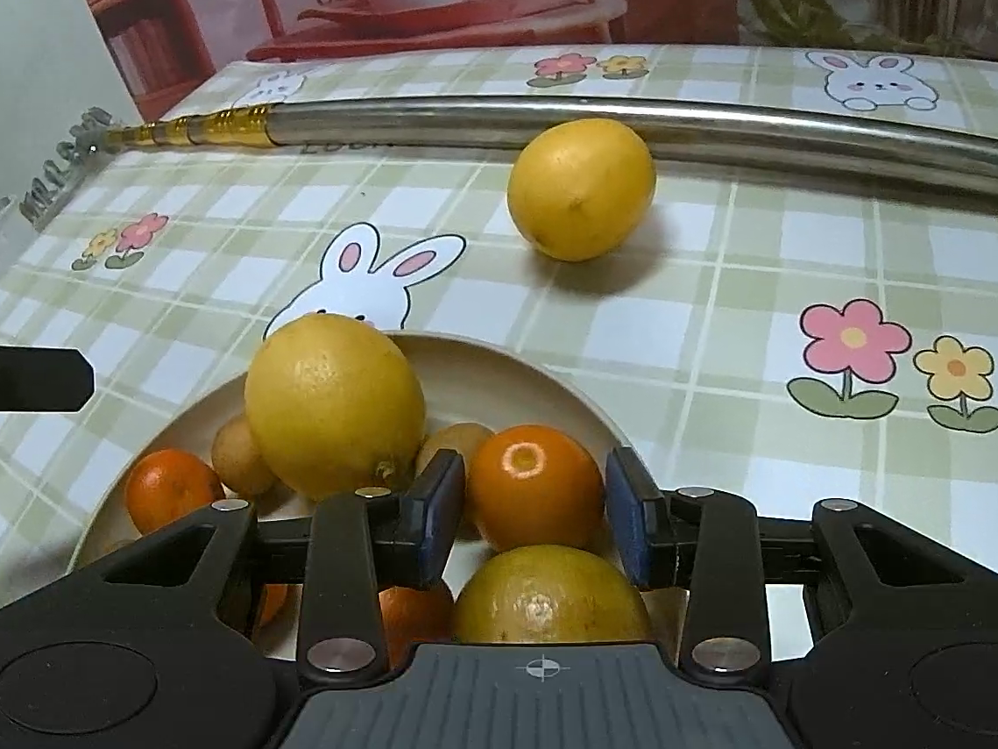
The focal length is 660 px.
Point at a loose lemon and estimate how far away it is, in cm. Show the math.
Position in the image: (581, 189)
Endpoints: (528, 241), (636, 133)
Size in the image = √((636 - 528)² + (241 - 133)²) = 153 px
True size ≈ 6.0 cm
Distance = focal length · true size / size in the image = 660 · 6.0 / 153 = 25.9 cm
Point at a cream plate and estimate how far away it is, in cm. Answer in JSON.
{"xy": [513, 366], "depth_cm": 19.9}
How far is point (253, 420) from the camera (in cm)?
17.9
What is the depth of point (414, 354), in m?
0.216
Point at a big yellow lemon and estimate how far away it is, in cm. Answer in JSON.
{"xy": [334, 403], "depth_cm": 17.0}
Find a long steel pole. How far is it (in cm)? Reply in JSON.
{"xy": [785, 140], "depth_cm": 26.8}
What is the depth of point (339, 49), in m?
0.704
